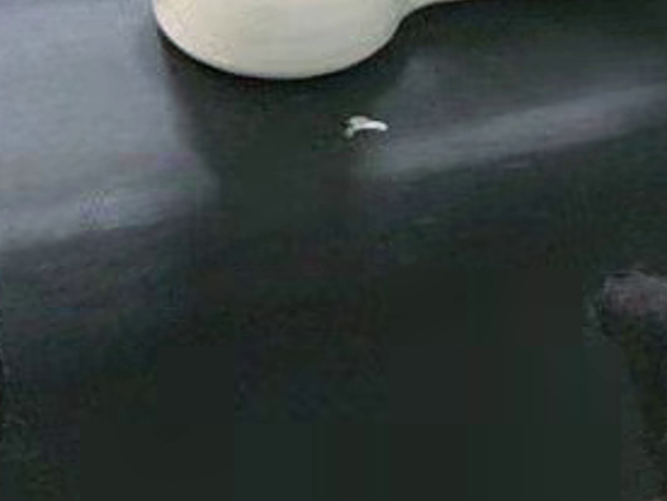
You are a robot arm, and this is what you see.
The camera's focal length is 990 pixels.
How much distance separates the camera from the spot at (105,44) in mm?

207 mm.

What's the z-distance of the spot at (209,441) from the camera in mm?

192 mm.

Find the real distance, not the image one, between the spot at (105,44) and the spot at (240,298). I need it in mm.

68 mm.

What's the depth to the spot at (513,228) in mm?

192 mm.

